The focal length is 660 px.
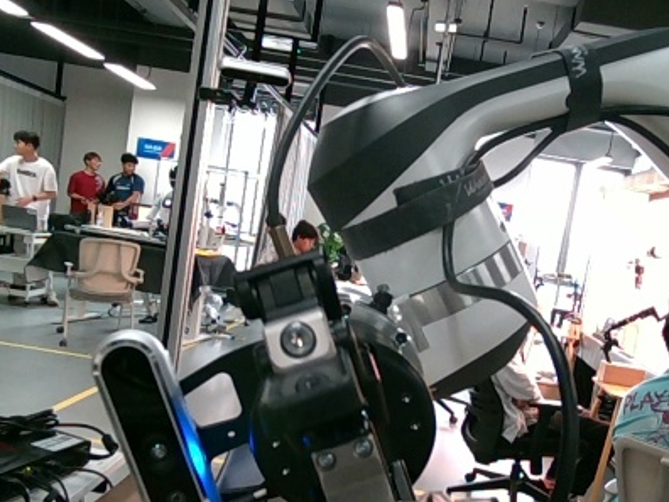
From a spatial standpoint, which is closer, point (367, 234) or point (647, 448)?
point (367, 234)

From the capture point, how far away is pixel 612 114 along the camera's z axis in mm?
393

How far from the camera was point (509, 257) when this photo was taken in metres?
0.393

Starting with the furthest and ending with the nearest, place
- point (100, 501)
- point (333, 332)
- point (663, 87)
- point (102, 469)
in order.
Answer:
point (102, 469) > point (100, 501) > point (663, 87) > point (333, 332)

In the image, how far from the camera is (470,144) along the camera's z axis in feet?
1.269

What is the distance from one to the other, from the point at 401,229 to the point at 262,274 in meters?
0.148

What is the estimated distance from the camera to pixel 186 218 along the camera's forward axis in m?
1.209

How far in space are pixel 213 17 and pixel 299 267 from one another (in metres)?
1.031

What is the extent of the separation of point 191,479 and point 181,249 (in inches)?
39.77

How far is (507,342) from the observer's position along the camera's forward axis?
1.268 feet

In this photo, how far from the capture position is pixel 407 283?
1.280 feet

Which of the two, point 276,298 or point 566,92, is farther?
point 566,92

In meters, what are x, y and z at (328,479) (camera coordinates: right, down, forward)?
(-0.002, 0.088, 0.248)

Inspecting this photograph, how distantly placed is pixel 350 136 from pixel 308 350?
0.181 m

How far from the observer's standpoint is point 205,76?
1.189 metres

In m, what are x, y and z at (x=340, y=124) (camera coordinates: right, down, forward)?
(0.005, -0.076, 0.404)

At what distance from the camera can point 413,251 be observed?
0.387m

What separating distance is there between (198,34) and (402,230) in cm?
92.1

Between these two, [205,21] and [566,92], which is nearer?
[566,92]

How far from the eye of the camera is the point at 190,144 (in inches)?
47.41

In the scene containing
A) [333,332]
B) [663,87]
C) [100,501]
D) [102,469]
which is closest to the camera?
[333,332]

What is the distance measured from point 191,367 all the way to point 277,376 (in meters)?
0.049

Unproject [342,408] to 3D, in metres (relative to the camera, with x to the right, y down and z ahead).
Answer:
(0.003, 0.057, 0.236)
